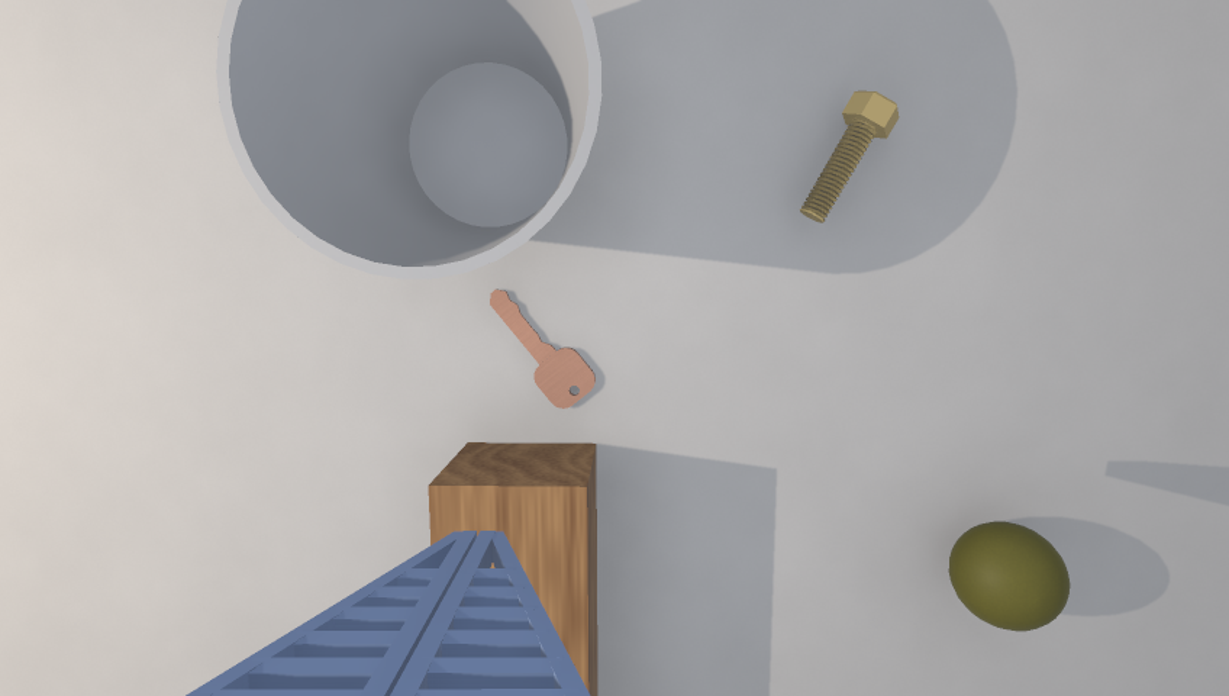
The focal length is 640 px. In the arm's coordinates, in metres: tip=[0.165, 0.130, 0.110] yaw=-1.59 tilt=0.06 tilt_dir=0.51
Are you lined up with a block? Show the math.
Block: at (535, 527)
Going straight down, the gripper lands at: (554, 404)
Error right in the picture ≈ 0.000 m
Error up in the picture ≈ -0.029 m
Picture right, in the arm's axes = (cos(yaw), sin(yaw)) = (cos(-1.59), sin(-1.59)) = (-0.019, -1.000)
Picture up, in the arm's axes = (-sin(yaw), cos(yaw)) = (1.000, -0.019)
Move = error right × picture right + error up × picture up = 0.000 × (-0.019, -1.000) + (-0.029) × (1.000, -0.019) = (-0.029, 0.001) m
Goal = tip + move = (0.165, 0.130) + (-0.029, 0.001) = (0.136, 0.131) m
Distance to move = √((-0.029)² + 0.001²) = 0.029 m
Lined up (within 0.02 m)? 0.029 ≥ 0.02, so no
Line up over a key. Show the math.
Key: at (550, 360)
Going straight down, the gripper lands at: (554, 404)
Error right in the picture ≈ -0.001 m
Error up in the picture ≈ 0.017 m
Picture right, in the arm's axes = (cos(yaw), sin(yaw)) = (cos(-1.59), sin(-1.59)) = (-0.019, -1.000)
Picture up, in the arm's axes = (-sin(yaw), cos(yaw)) = (1.000, -0.019)
Move = error right × picture right + error up × picture up = -0.001 × (-0.019, -1.000) + 0.017 × (1.000, -0.019) = (0.017, 0.001) m
Goal = tip + move = (0.165, 0.130) + (0.017, 0.001) = (0.182, 0.131) m
Distance to move = √(0.017² + 0.001²) = 0.017 m
Already lined up (within 0.02 m)? 0.017 < 0.02, so yes
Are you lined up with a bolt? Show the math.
Bolt: at (858, 132)
Going straight down, the gripper lands at: (554, 404)
Error right in the picture ≈ 0.106 m
Error up in the picture ≈ 0.097 m
Picture right, in the arm's axes = (cos(yaw), sin(yaw)) = (cos(-1.59), sin(-1.59)) = (-0.019, -1.000)
Picture up, in the arm's axes = (-sin(yaw), cos(yaw)) = (1.000, -0.019)
Move = error right × picture right + error up × picture up = 0.106 × (-0.019, -1.000) + 0.097 × (1.000, -0.019) = (0.095, -0.108) m
Goal = tip + move = (0.165, 0.130) + (0.095, -0.108) = (0.260, 0.022) m
Distance to move = √(0.095² + (-0.108)²) = 0.144 m
Lined up (within 0.02 m)? 0.144 ≥ 0.02, so no
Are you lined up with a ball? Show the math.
Ball: at (1009, 576)
Going straight down, the gripper lands at: (554, 404)
Error right in the picture ≈ 0.156 m
Error up in the picture ≈ -0.051 m
Picture right, in the arm's axes = (cos(yaw), sin(yaw)) = (cos(-1.59), sin(-1.59)) = (-0.019, -1.000)
Picture up, in the arm's axes = (-sin(yaw), cos(yaw)) = (1.000, -0.019)
Move = error right × picture right + error up × picture up = 0.156 × (-0.019, -1.000) + (-0.051) × (1.000, -0.019) = (-0.054, -0.155) m
Goal = tip + move = (0.165, 0.130) + (-0.054, -0.155) = (0.111, -0.025) m
Distance to move = √((-0.054)² + (-0.155)²) = 0.164 m
Lined up (within 0.02 m)? 0.164 ≥ 0.02, so no
